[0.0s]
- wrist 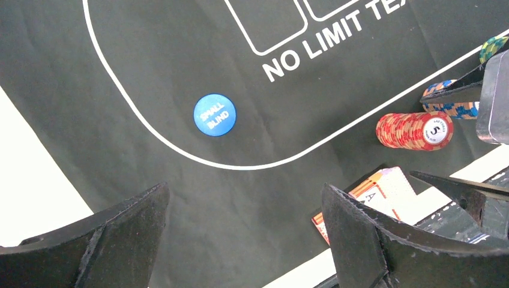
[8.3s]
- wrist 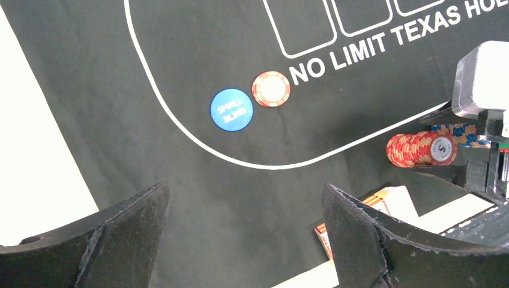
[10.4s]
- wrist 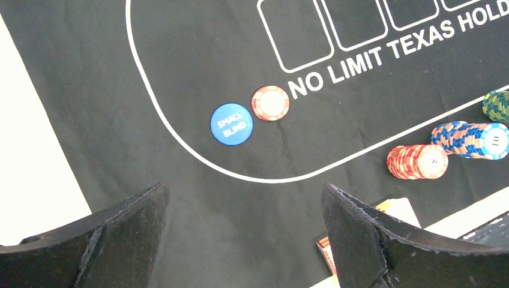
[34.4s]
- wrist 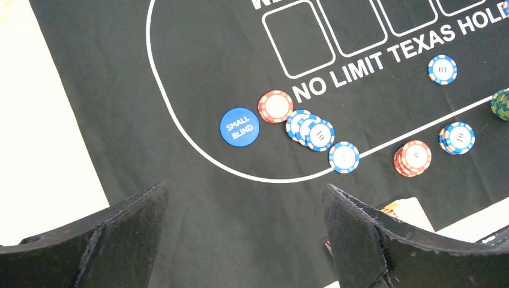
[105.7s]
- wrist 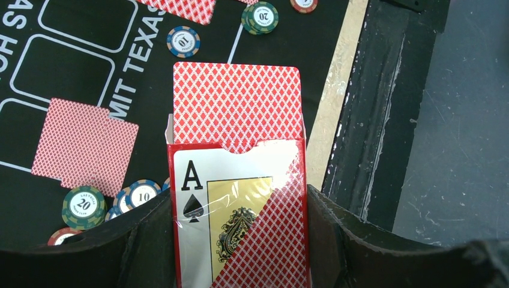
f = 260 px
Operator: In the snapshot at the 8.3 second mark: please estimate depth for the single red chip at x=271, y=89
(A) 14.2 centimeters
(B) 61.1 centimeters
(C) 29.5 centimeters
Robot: (C)
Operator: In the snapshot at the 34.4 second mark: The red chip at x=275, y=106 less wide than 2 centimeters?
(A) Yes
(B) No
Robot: (B)
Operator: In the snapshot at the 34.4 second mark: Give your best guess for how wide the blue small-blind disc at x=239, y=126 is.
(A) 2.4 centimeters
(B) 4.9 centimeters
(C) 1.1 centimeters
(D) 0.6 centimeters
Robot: (B)
